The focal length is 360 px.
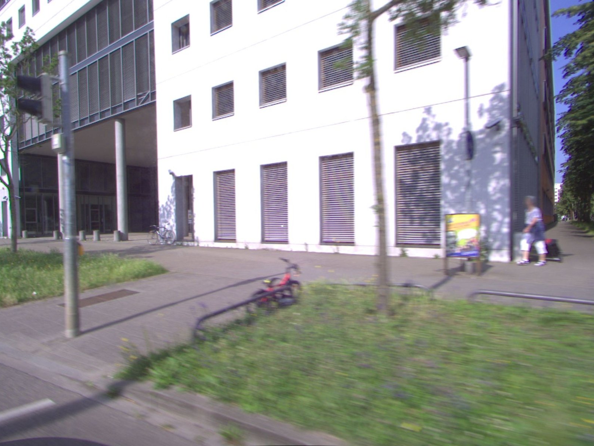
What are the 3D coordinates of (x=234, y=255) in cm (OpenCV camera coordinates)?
(-218, 110, 1263)

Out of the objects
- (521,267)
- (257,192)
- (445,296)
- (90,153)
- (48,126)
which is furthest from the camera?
(90,153)

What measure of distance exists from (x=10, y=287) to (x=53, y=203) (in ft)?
128

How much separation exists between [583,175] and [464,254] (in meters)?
40.1

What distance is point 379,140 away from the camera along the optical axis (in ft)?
15.1

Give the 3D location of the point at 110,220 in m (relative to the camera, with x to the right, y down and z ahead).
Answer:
(-19.61, -0.25, 38.14)

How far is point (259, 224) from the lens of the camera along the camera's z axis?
14243mm

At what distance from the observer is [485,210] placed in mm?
9633

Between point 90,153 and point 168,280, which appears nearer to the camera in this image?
point 168,280

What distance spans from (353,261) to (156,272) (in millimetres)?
5437

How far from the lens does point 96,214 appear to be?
36.7 metres

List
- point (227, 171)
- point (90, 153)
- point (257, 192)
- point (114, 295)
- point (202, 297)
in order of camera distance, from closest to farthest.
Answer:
point (202, 297) → point (114, 295) → point (257, 192) → point (227, 171) → point (90, 153)

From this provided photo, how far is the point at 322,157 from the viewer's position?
41.1ft

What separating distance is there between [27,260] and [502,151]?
1416cm

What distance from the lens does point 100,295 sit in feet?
23.6

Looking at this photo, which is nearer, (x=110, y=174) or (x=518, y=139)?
(x=518, y=139)

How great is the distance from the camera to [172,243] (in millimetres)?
17479

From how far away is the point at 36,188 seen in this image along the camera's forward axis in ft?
105

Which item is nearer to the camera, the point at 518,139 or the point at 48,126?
the point at 48,126

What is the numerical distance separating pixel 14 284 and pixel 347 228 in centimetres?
893

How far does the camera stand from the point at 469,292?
637 cm

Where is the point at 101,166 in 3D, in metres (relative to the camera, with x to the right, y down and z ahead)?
(-19.66, -5.48, 36.62)

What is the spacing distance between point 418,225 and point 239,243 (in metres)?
7.11
